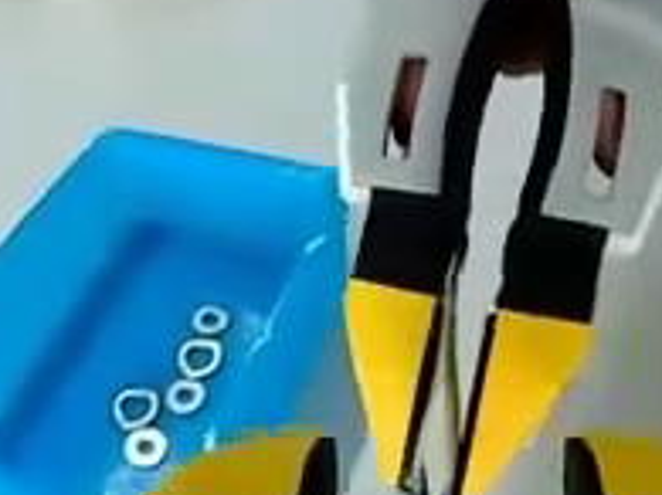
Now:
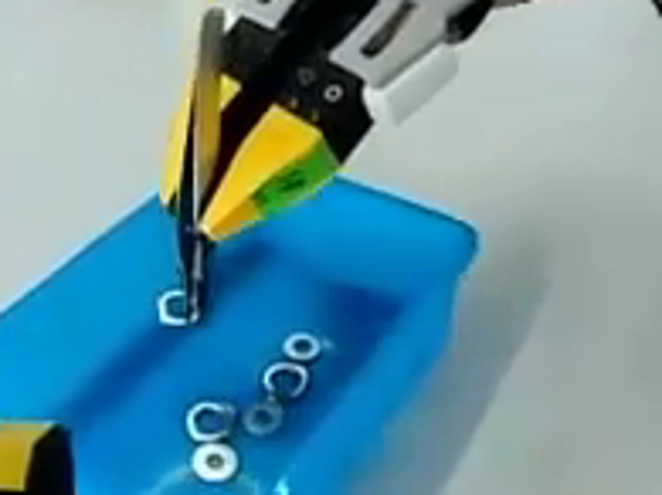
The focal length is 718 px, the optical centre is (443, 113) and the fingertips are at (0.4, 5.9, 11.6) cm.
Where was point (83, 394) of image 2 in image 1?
[15, 404]
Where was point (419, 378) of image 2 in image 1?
[319, 332]
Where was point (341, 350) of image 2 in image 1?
[248, 318]
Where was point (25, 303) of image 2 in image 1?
out of view
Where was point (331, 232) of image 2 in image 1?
[214, 199]
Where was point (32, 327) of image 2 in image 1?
out of view
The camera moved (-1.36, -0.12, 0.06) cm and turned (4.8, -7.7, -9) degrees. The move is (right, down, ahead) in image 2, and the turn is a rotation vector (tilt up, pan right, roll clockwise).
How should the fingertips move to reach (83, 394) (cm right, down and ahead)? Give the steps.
In image 1: (15, 404)
Lens distortion: too large to triangulate
Estimated depth ≈ 23.1 cm
Right of the camera ≈ -13.6 cm
Down from the camera ≈ 10.6 cm
Offset = (right, down, depth) - fingertips = (-13.6, 10.6, 23.1) - (0.4, 5.9, 11.6) = (-14.0, 4.7, 11.5) cm
Between the fingers? no
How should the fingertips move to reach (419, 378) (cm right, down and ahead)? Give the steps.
In image 1: (319, 332)
Lens distortion: too large to triangulate
Estimated depth ≈ 25.8 cm
Right of the camera ≈ -0.9 cm
Down from the camera ≈ 10.0 cm
Offset = (right, down, depth) - fingertips = (-0.9, 10.0, 25.8) - (0.4, 5.9, 11.6) = (-1.3, 4.1, 14.2) cm
Between the fingers? no
